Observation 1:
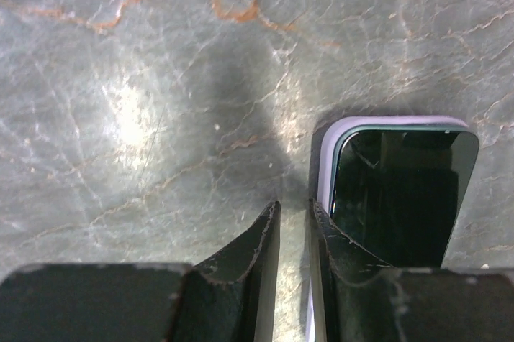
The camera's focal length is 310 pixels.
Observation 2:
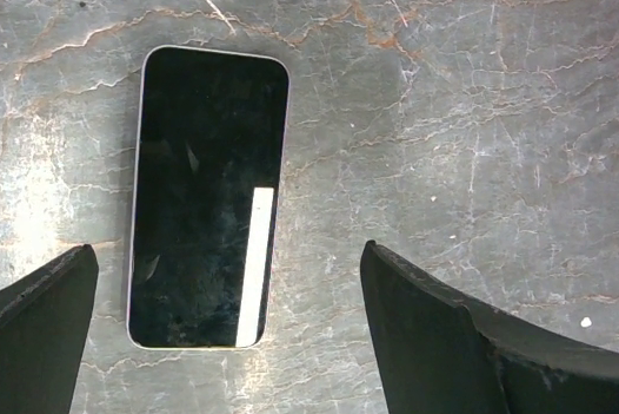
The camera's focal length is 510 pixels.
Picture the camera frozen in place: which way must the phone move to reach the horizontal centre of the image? right
